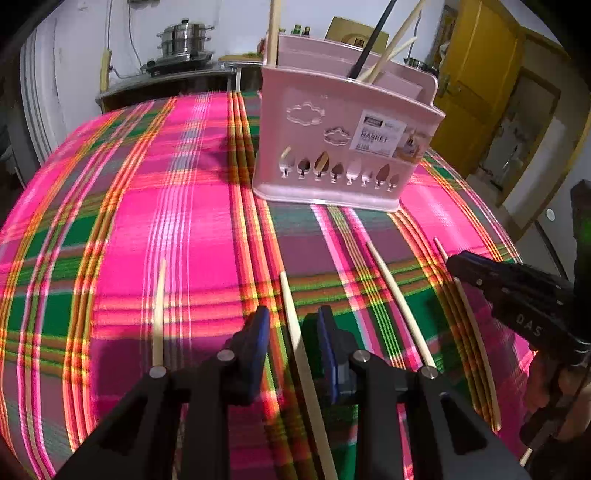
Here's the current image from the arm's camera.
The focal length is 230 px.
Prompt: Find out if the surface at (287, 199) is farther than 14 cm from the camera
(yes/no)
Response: Yes.

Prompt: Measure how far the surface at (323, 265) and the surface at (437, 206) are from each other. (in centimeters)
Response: I'd say 18.3 cm.

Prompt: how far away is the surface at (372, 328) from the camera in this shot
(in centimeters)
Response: Looks like 13.2 cm.

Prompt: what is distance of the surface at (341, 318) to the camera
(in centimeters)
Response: It's about 13.3 cm away.

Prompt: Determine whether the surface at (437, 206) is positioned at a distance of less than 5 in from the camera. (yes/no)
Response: No.

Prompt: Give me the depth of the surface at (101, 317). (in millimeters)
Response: 103 mm.

